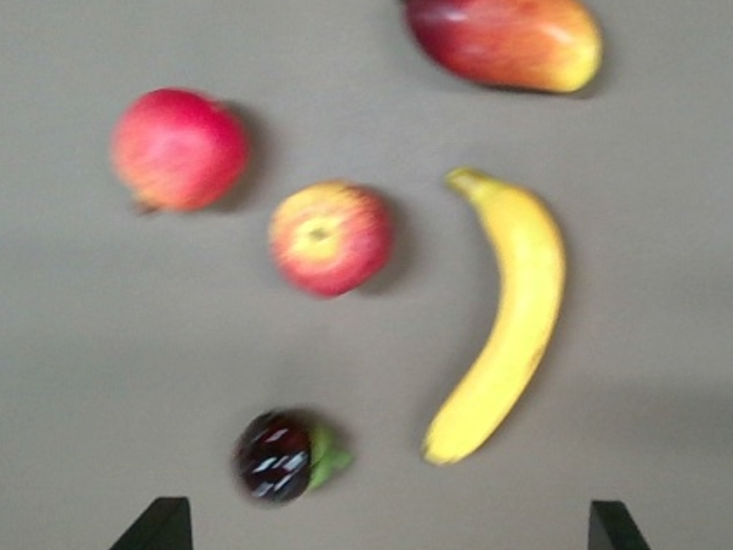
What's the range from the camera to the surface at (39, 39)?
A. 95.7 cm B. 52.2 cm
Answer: B
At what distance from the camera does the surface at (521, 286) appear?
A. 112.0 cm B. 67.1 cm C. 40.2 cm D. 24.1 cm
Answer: C
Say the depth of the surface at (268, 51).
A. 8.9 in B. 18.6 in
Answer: B
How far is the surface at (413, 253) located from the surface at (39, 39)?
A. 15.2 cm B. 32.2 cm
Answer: B
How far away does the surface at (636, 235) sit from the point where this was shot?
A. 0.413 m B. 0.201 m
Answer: A
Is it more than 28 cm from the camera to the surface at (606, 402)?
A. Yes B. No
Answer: A
